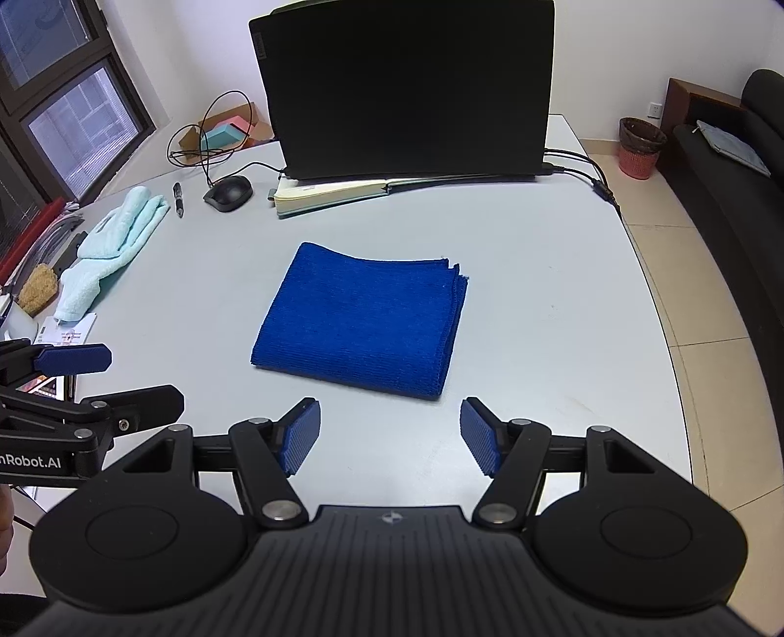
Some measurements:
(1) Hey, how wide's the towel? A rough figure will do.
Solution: 7 inches.
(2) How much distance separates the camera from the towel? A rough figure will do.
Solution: 12 inches.
